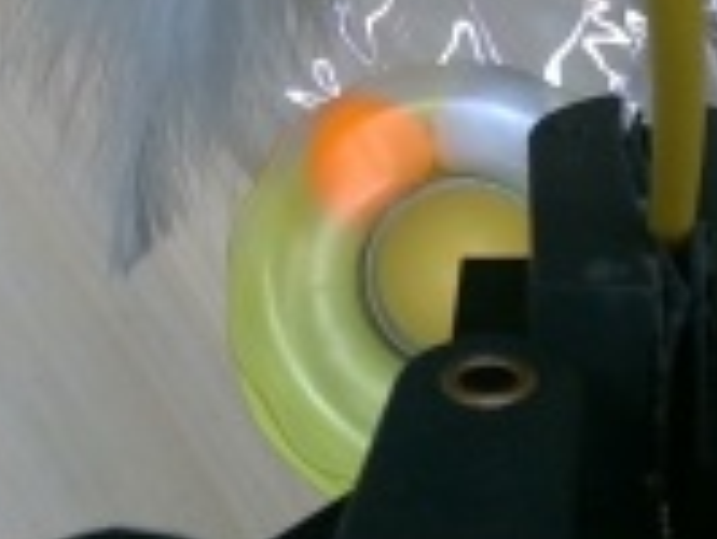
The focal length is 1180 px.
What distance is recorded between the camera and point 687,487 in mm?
85

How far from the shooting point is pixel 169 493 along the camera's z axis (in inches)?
17.72

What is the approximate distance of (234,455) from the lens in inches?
17.80

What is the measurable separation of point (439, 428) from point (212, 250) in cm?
39.2

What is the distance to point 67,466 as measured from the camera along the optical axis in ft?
1.476

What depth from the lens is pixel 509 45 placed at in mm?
470

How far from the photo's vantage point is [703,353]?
0.080 m

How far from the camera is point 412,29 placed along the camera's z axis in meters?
0.467

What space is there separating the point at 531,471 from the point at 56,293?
40.6 centimetres

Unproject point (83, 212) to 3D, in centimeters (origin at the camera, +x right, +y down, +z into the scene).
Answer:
(-10.0, -2.3, 45.7)

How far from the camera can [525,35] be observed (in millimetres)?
470

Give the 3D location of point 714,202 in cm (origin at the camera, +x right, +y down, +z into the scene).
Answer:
(2.7, -0.5, 8.7)

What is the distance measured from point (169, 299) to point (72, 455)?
0.209 ft
